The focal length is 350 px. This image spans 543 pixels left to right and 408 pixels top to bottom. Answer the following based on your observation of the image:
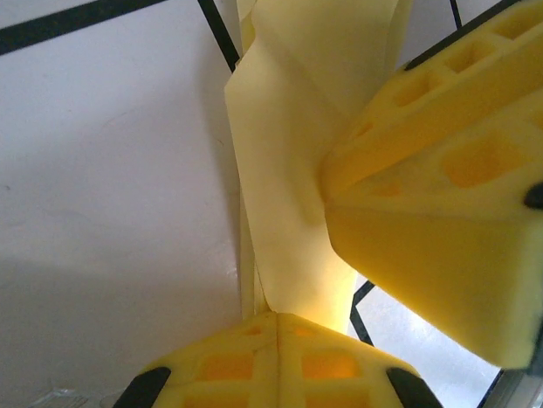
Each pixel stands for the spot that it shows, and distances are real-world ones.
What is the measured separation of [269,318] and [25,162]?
62 mm

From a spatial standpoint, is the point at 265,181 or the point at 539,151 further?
the point at 265,181

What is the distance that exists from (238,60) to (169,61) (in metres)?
0.018

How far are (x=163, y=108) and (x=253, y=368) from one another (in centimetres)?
5.8

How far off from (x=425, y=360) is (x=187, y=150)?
0.124m

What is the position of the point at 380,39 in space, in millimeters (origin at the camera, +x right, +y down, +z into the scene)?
(32, -48, 102)

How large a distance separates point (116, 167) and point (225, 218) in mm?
28

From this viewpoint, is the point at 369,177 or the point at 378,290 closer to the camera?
the point at 369,177

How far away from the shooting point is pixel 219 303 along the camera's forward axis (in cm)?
8.7

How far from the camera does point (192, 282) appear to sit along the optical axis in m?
0.083

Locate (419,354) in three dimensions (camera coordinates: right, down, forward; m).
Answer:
(0.058, 0.059, 0.135)

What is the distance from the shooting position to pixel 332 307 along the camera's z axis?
0.094 metres

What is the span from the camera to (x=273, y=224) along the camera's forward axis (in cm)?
8.4

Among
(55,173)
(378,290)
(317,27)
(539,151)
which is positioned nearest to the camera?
(539,151)

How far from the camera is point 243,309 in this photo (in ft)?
0.297

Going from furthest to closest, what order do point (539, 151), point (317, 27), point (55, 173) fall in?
point (317, 27), point (55, 173), point (539, 151)

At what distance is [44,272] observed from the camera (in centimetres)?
6.7

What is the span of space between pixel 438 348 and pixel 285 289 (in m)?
0.093

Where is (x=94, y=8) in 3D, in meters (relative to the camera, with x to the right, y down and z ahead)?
(-0.036, -0.039, 0.069)

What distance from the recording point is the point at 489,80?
0.209ft

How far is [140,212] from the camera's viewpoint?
7.6cm

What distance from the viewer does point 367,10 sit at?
99 mm

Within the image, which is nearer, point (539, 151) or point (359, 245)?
point (539, 151)
